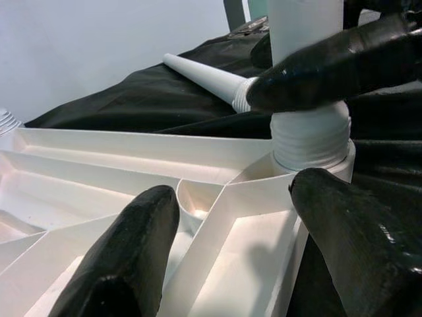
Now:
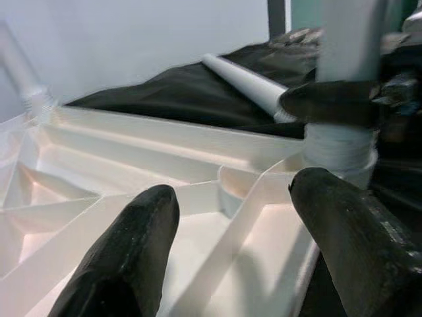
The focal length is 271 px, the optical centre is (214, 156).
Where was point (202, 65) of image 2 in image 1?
[163, 65]
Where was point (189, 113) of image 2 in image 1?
[150, 116]
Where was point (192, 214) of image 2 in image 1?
hidden
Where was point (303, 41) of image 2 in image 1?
[262, 29]
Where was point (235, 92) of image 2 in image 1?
[196, 88]
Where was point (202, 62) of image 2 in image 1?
[163, 63]
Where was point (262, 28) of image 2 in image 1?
[221, 21]
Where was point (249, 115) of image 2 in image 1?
[211, 109]
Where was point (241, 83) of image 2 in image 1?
[200, 78]
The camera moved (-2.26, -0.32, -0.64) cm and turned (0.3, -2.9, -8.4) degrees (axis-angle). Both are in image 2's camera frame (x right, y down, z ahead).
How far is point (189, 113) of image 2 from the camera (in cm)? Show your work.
Match in image 1: (150, 116)
Lens distortion: small
Corrected for the turn = (150, 116) rotated by (-0.3, 2.9, 8.4) degrees = (171, 110)
Shift in x = 171 − 189 = -18 px
Pixels from centre = 171 − 214 = -43 px
Depth = (focal length × move right − pixels from centre × move ahead) / shift = (271 × (-2.26) − (-43) × (-0.64)) / (-18) = (-612.46 − 27.52) / (-18) = -639.98 / (-18) = 35.6 cm
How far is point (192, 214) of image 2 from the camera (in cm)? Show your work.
Match in image 1: hidden, so can't triangulate
Depth by eye ≈ 21.6 cm
